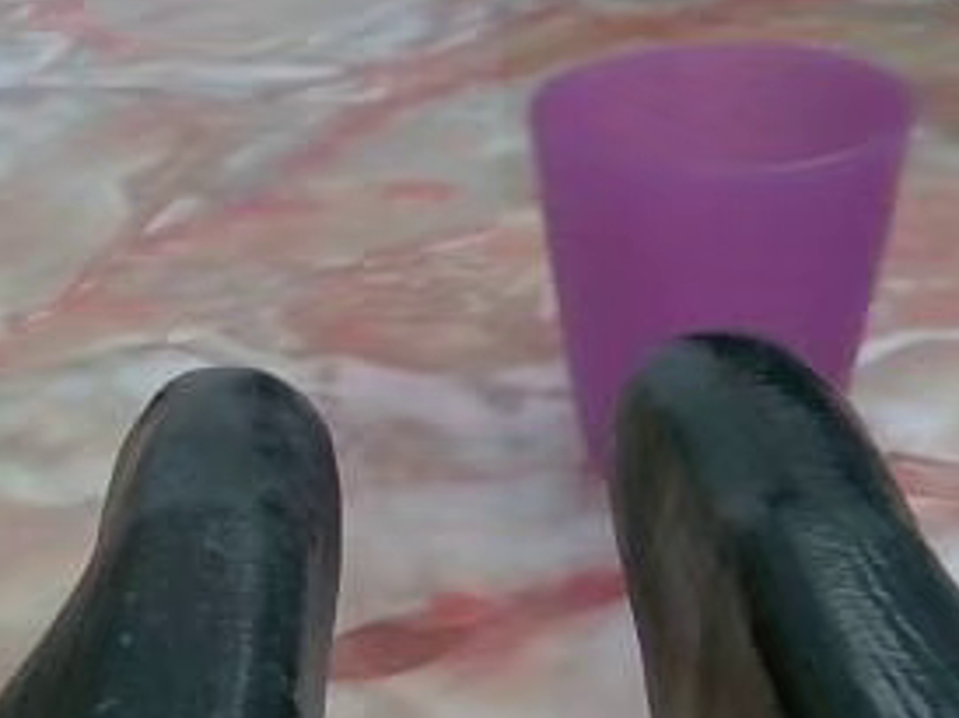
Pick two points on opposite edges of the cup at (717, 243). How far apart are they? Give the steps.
True span ≈ 6.3 cm
Endpoints: (550, 271), (895, 215)
Span in pixels = √((895 − 550)² + (271 − 215)²) = 350 px
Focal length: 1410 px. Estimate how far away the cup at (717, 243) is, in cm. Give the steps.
Depth = focal length × true span / span in pixels = 1410 × 6.3 / 350 = 25.4 cm
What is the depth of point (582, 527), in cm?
28.4
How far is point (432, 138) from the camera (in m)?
0.492
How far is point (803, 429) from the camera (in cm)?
8.4
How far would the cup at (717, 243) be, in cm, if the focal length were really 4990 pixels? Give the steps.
Depth = focal length × true span / span in pixels = 4990 × 6.3 / 350 = 89.8 cm
